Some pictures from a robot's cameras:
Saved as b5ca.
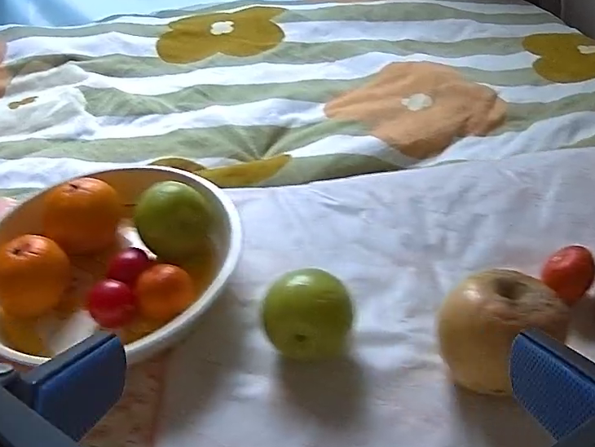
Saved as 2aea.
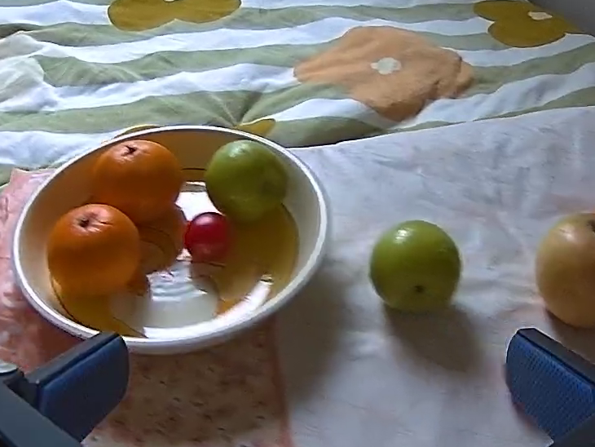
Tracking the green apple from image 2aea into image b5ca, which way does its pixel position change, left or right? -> left
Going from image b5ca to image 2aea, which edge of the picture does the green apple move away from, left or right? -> left
